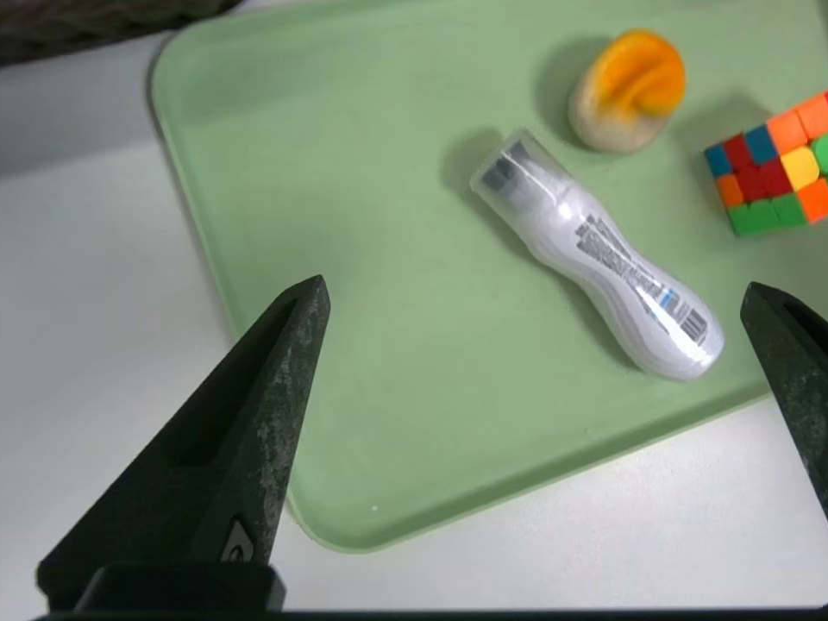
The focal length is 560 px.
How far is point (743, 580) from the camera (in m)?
0.328
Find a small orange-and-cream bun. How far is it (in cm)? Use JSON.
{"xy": [630, 90], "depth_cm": 27.0}
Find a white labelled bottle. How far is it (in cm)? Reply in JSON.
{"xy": [600, 250], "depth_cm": 26.8}
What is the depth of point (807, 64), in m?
0.335
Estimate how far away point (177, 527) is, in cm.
6.5
